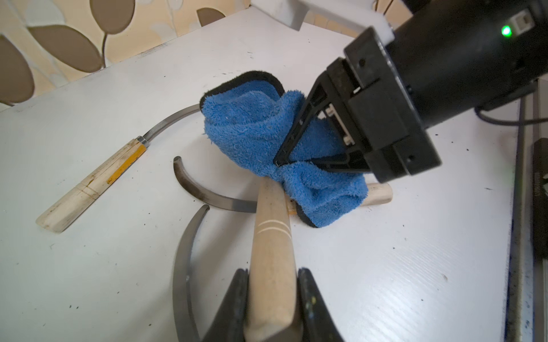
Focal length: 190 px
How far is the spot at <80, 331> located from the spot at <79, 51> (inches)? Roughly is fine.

19

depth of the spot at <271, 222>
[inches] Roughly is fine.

4

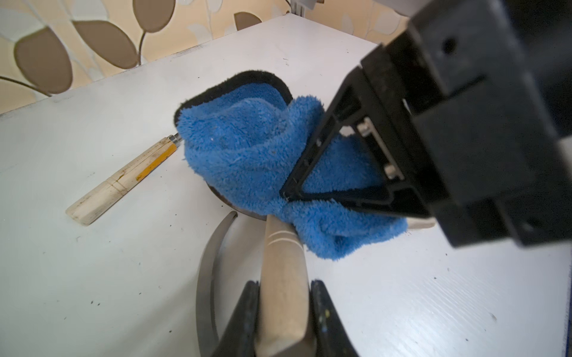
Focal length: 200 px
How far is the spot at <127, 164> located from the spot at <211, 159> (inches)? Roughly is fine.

9

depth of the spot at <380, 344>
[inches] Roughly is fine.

6

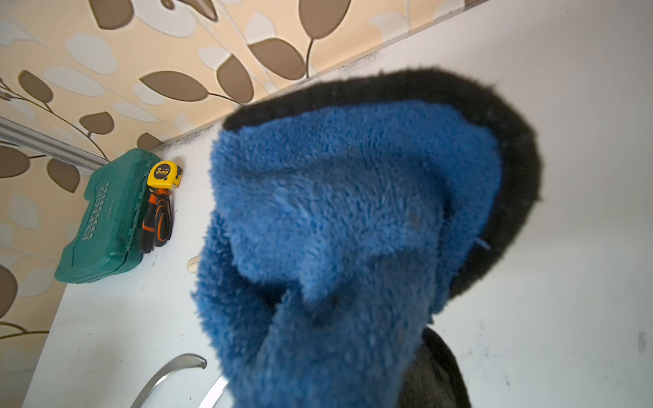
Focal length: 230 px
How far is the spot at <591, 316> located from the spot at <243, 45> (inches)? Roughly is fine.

21

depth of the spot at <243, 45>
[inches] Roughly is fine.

15

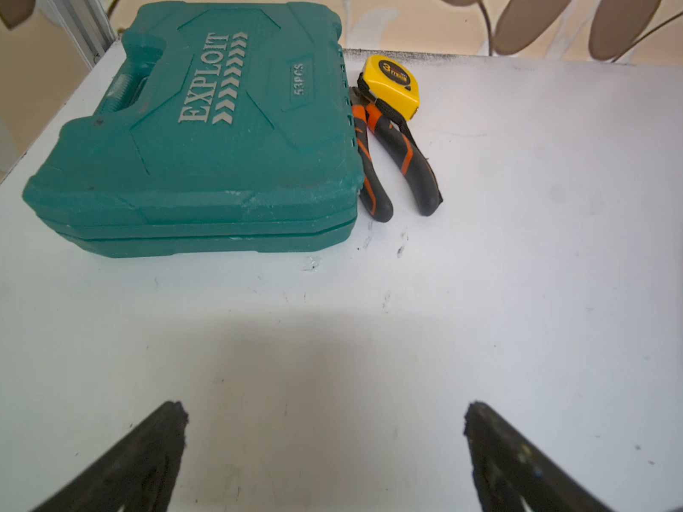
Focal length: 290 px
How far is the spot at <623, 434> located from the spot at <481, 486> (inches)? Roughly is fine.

5

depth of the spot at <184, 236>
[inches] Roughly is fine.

7

